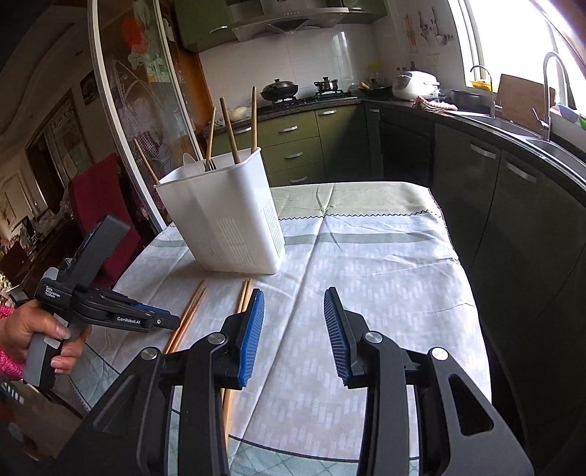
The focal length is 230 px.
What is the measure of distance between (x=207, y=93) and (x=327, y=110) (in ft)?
3.981

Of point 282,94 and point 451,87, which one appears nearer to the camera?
point 451,87

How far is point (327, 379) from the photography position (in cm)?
18.0

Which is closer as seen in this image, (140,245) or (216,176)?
(216,176)

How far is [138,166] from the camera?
0.801 metres

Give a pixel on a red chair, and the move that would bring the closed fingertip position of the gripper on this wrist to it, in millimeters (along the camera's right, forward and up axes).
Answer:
(99, 193), offset (-949, 667, 274)

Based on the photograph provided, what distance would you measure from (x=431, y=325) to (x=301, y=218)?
278 mm

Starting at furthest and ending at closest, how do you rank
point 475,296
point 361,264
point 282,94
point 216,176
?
1. point 282,94
2. point 475,296
3. point 361,264
4. point 216,176

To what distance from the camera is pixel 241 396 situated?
7.12 inches

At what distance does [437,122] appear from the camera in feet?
2.395

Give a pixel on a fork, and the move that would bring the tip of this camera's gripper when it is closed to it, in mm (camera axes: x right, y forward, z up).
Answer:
[211,162], offset (-106, 143, 142)

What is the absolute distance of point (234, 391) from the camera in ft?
0.607

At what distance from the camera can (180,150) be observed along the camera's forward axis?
1.211m

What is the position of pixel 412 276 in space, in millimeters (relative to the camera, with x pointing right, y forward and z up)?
(149, 247, -43)

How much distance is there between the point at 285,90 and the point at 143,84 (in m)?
1.120

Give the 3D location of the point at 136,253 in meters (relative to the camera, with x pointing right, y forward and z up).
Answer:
(-0.951, 1.148, -0.069)

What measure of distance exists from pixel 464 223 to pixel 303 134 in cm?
132.1

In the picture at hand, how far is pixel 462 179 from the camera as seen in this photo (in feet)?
2.288

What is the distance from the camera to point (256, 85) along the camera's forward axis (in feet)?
5.835
